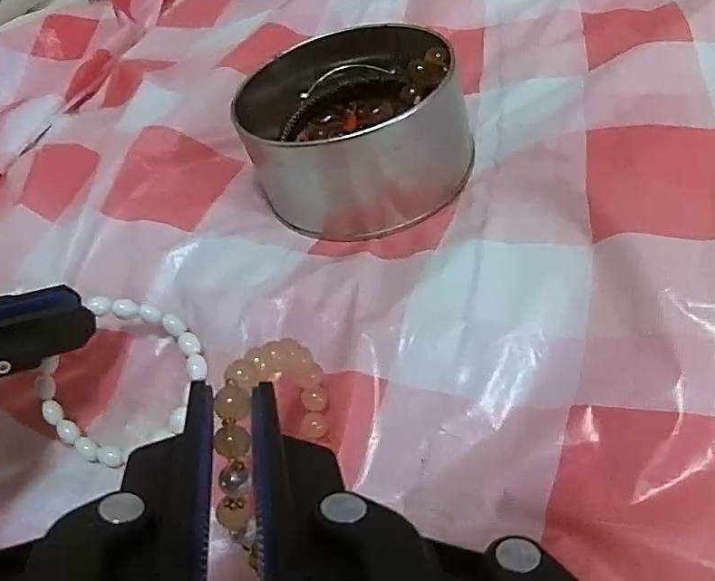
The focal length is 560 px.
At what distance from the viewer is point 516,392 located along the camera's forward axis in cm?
15.3

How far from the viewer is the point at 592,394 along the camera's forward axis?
144mm

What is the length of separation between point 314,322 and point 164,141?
13.6 cm

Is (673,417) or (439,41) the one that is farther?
(439,41)

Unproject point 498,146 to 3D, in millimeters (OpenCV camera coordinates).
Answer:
(61, -59, 224)

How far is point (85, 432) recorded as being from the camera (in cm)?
18.5

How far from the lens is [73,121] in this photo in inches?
13.01

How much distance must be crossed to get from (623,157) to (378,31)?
0.129m

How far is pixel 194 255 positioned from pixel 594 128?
0.169 metres

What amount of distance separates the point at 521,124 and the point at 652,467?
0.151 m

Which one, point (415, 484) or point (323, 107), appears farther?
point (323, 107)

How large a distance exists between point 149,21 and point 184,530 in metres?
0.464

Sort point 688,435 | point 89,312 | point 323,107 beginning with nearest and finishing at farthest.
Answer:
point 688,435
point 89,312
point 323,107

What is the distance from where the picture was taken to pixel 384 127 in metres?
0.187

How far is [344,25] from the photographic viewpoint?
1.035 ft

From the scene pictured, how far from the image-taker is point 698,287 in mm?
143

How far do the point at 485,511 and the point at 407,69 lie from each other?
0.180 m

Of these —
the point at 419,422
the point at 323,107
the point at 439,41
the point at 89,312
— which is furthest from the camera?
the point at 323,107

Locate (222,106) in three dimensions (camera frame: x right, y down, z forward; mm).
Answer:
(-69, -97, 277)

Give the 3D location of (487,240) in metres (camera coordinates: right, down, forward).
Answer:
(0.044, -0.016, 0.185)

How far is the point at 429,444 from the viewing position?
0.501ft

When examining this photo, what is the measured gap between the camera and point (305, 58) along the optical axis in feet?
0.826

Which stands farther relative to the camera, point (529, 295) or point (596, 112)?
point (596, 112)
